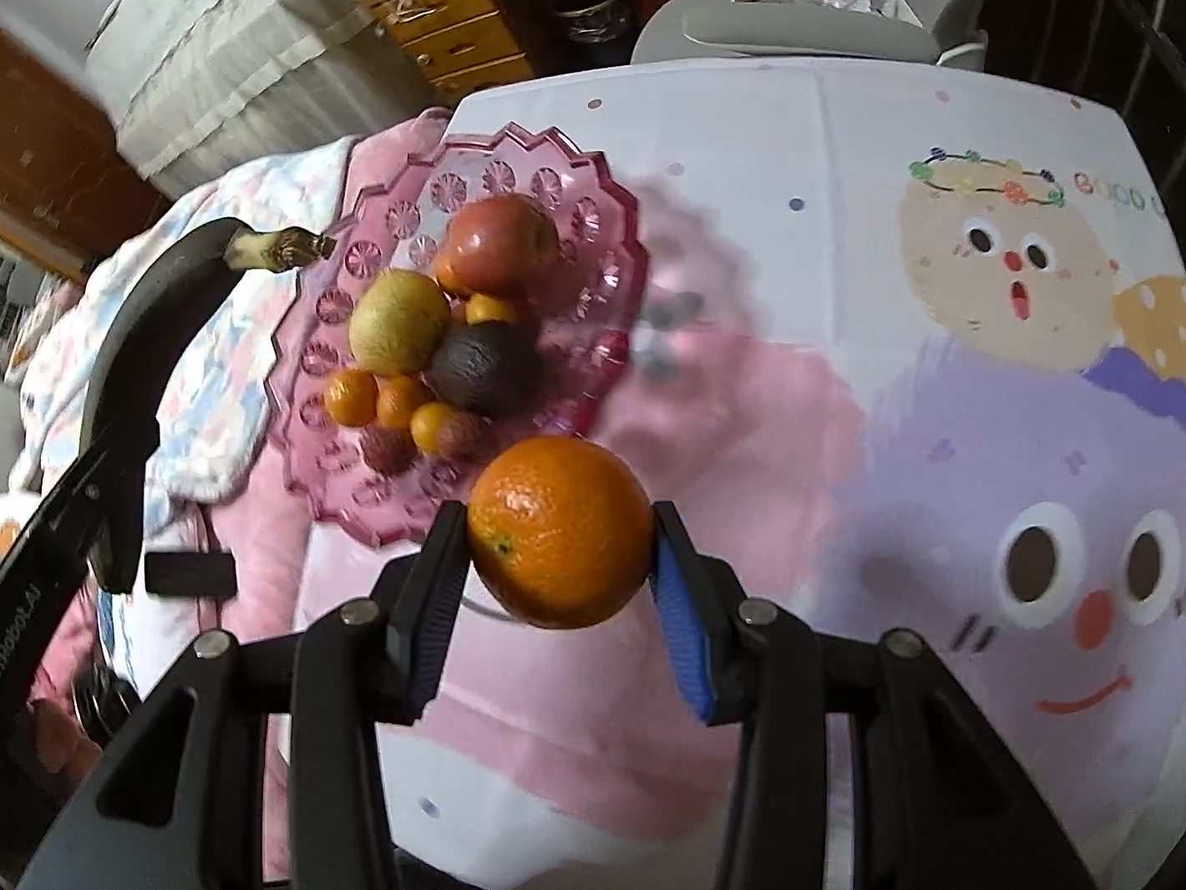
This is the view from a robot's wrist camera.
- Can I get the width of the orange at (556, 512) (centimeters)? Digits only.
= 3.9
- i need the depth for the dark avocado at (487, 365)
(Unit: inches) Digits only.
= 10.6
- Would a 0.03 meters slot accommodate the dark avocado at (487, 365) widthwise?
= no
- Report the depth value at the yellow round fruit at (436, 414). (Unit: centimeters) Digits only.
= 29.0
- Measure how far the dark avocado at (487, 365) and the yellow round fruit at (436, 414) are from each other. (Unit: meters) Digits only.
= 0.047
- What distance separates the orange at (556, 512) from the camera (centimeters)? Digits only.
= 10.0
